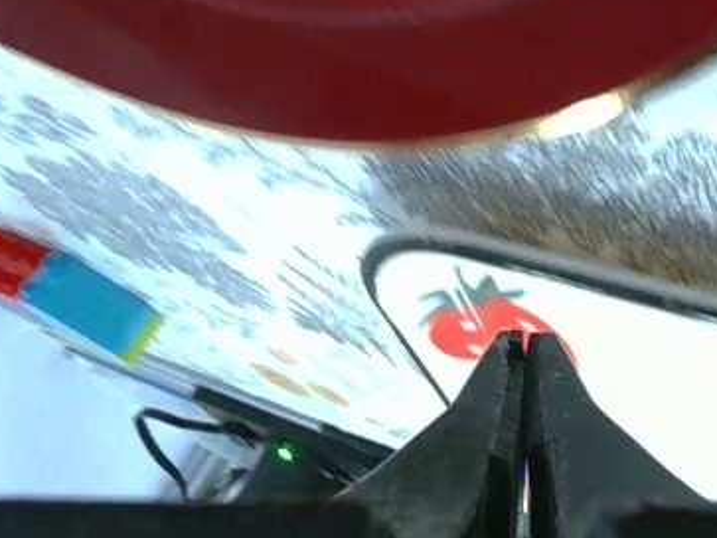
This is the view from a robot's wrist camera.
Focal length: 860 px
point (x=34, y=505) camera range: 3.8 cm
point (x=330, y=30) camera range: 16.8 cm
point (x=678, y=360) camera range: 21.5 cm
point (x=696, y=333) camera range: 19.8 cm
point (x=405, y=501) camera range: 7.6 cm
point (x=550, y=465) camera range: 8.4 cm
